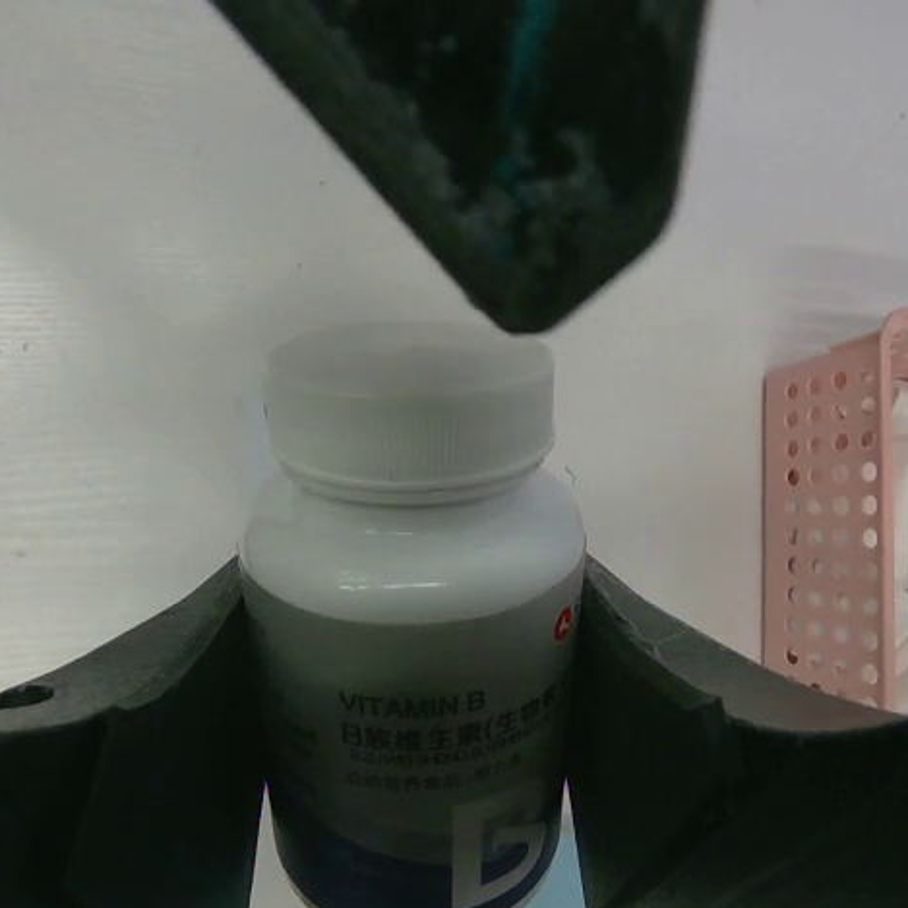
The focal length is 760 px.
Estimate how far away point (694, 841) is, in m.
0.067
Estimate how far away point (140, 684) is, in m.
0.079
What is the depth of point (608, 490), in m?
0.371
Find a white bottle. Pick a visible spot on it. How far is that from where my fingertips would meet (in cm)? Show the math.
Where the fingertips would meet: pixel (418, 552), depth ≈ 14.9 cm
White bottle: pixel (413, 581), depth ≈ 8.7 cm
Forward = object depth - fingertip depth = 8.7 - 14.9 = -6.2 cm
Right of the fingertips ≈ 0.0 cm
Down from the fingertips ≈ -0.4 cm
Total distance = √(forward² + right² + down²) = √((-6.2)² + 0.0² + (-0.4)²) = 6.2 cm
